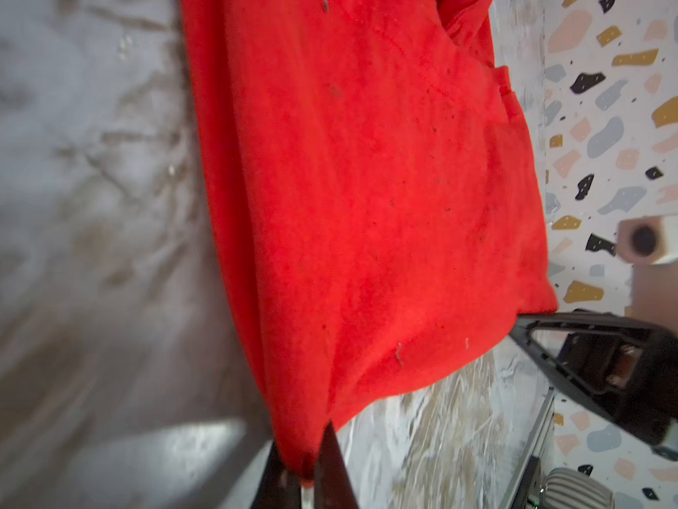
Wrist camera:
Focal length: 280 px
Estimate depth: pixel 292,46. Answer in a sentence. The distance from the camera to pixel 292,46 comes out to 8.7 cm.
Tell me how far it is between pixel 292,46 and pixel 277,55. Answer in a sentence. The vector from pixel 292,46 to pixel 277,55 has a length of 0.9 cm.
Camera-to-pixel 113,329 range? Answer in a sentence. The distance between the lens and pixel 113,329 is 5.9 cm.
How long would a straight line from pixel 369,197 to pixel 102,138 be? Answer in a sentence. The straight-line distance between pixel 369,197 and pixel 102,138 is 8.5 cm.
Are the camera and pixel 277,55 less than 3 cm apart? No
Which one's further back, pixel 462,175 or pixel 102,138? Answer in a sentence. Out of pixel 462,175 and pixel 102,138, the one further from the camera is pixel 462,175.
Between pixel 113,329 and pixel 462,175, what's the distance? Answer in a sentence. Pixel 113,329 and pixel 462,175 sit about 18.4 cm from each other.
